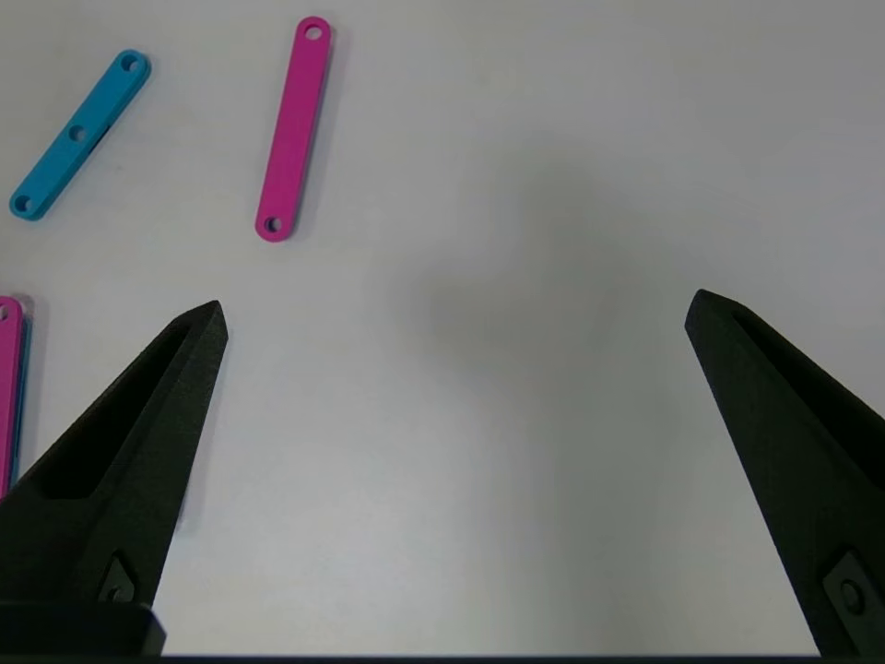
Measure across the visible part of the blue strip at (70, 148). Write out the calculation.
Real size ≈ 11.8 cm
Opposite edges: (19, 216), (142, 53)
Size in pixels = √((142 - 19)² + (216 - 53)²) = 204 px
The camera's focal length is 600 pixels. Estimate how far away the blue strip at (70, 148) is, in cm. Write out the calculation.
Depth = focal length · real size / size in pixels = 600 · 11.8 / 204 = 34.7 cm
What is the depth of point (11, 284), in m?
0.344
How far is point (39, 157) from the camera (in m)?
0.351
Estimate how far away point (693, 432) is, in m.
0.313
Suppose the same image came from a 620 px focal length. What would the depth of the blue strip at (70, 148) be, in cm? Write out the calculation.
Depth = focal length · real size / size in pixels = 620 · 11.8 / 204 = 35.9 cm
